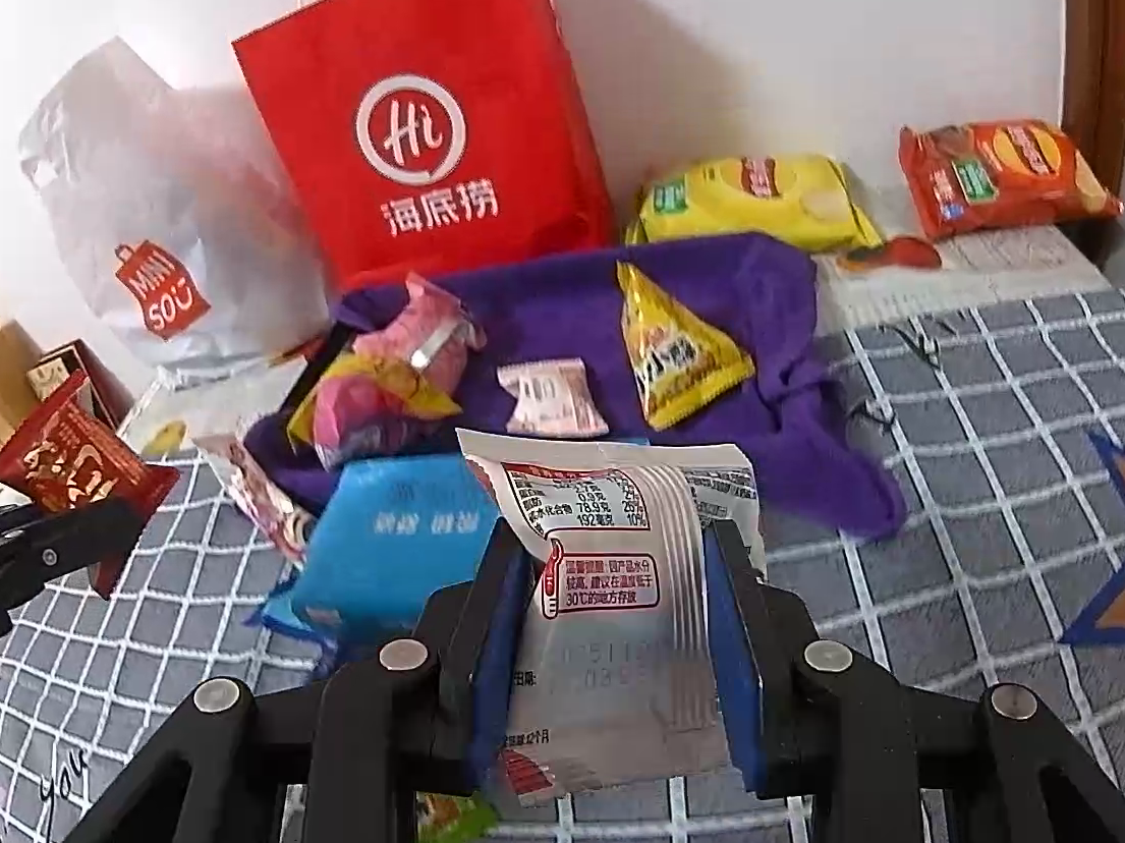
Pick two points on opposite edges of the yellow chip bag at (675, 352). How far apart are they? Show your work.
Physical size ≈ 9.3 cm
Edge pixels: (618, 263), (708, 404)
Apparent size = sqrt((708 - 618)^2 + (404 - 263)^2) = 167 px
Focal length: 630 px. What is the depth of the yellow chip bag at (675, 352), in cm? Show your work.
Depth = focal length * physical size / apparent size = 630 * 9.3 / 167 = 35.1 cm
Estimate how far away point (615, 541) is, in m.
0.10
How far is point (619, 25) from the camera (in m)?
0.45
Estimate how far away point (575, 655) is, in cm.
9.6
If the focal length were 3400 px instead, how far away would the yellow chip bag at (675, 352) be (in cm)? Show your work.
Depth = focal length * physical size / apparent size = 3400 * 9.3 / 167 = 189.3 cm
